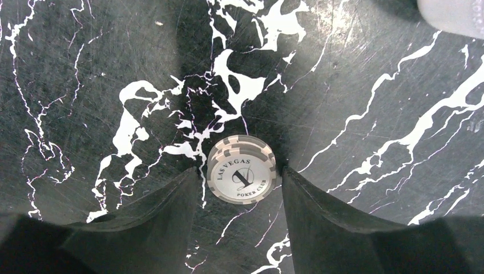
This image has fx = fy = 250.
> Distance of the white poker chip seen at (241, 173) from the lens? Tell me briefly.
13.0 cm, roughly.
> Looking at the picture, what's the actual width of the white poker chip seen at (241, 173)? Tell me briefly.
Somewhere near 3.6 cm.
